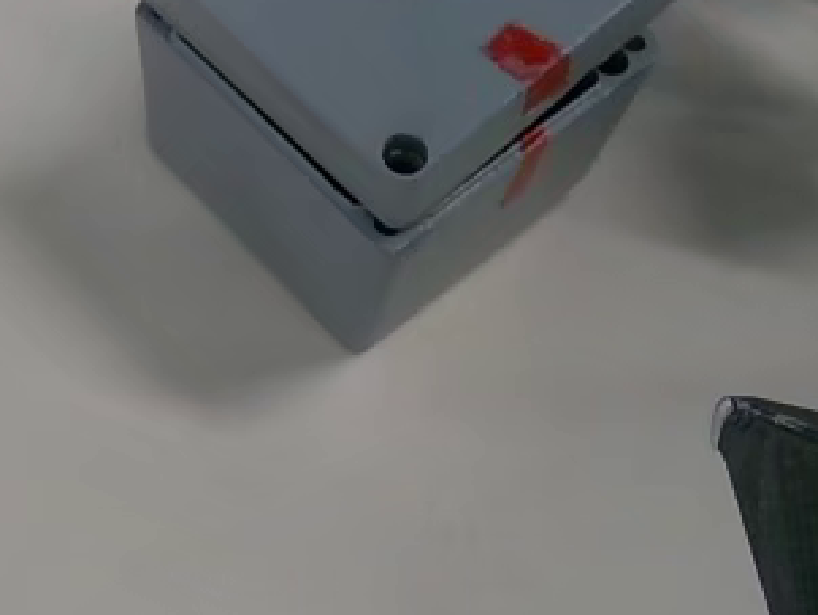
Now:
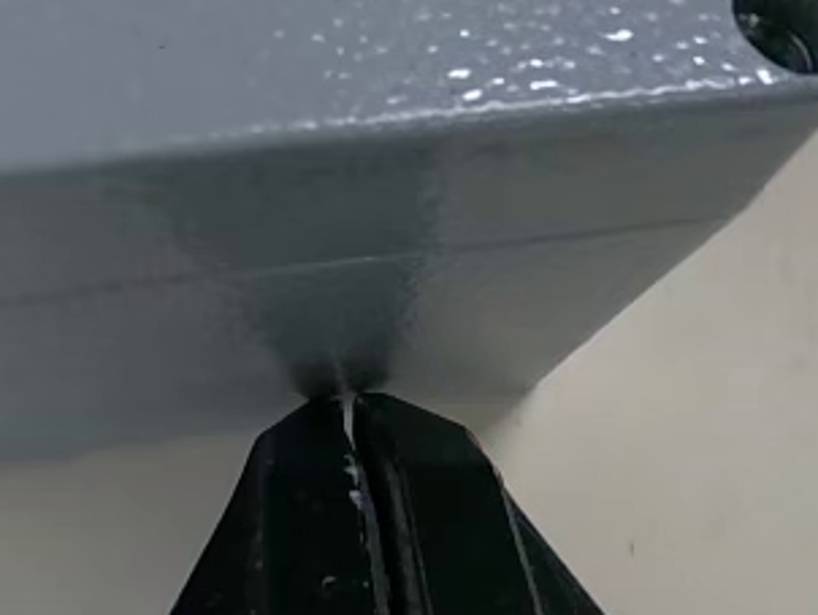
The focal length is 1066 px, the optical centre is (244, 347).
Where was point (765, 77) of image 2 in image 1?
moved
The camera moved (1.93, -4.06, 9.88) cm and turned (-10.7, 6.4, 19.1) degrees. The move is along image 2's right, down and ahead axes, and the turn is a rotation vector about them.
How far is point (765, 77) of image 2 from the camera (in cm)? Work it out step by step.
Same point in image 1: it moved, so can't triangulate
Estimated depth ≈ 5.8 cm
